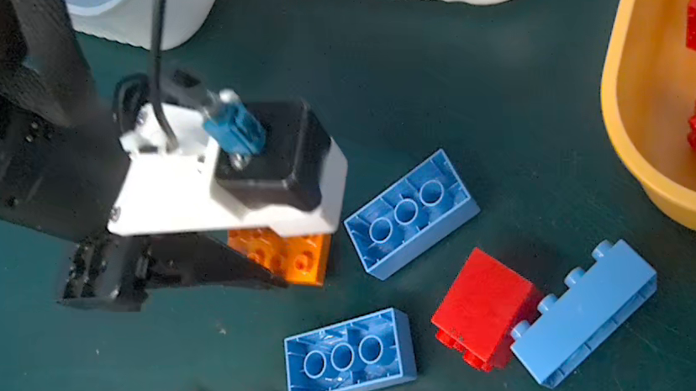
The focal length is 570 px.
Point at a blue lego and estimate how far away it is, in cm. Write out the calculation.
Position in the image: (555, 342)
Edge pixels: (525, 367), (638, 256)
Span in the image = sqrt((638 - 525)^2 + (367 - 256)^2) = 158 px
Actual span ≈ 6.4 cm
Depth = focal length * actual span / span in the image = 570 * 6.4 / 158 = 23.1 cm
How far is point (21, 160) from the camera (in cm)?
21.2
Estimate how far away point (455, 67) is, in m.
0.333
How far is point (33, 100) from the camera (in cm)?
19.8
